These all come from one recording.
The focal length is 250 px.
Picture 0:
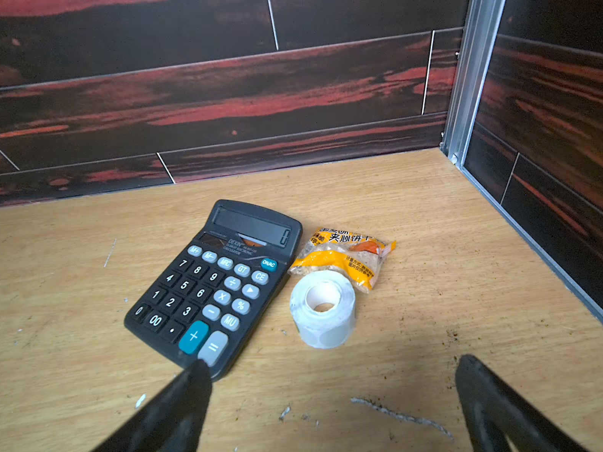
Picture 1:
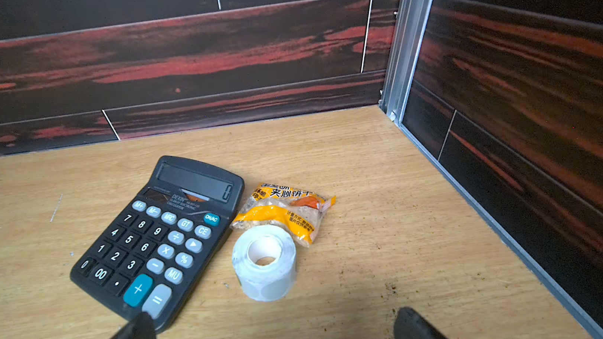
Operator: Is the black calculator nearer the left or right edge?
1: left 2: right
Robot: 1
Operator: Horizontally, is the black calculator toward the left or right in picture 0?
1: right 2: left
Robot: 2
